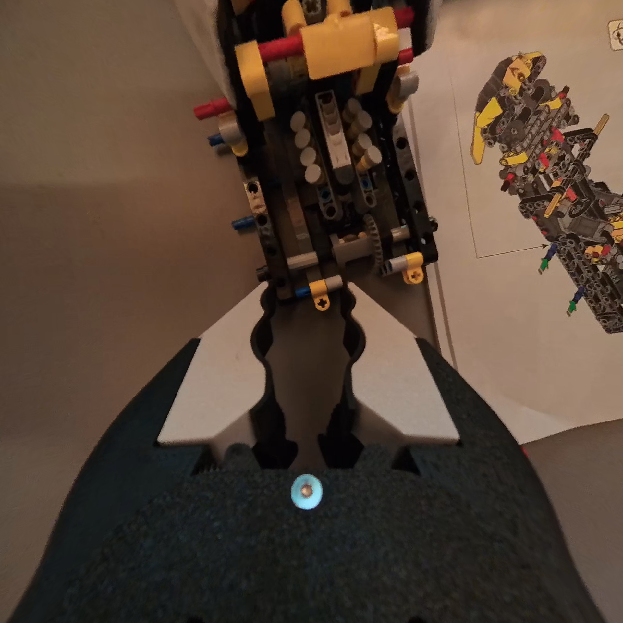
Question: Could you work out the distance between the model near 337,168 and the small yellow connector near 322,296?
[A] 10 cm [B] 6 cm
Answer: B

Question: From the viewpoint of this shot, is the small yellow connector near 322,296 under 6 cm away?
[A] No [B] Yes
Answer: A

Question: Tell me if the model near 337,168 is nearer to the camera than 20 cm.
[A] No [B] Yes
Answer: B

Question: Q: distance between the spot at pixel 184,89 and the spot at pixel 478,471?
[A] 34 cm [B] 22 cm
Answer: B

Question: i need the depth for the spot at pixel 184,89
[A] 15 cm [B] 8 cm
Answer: A

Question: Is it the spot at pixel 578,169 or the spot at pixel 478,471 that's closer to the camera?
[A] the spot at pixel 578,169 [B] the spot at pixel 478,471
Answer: B

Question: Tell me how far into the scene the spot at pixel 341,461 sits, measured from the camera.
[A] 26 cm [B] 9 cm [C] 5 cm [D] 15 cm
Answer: D

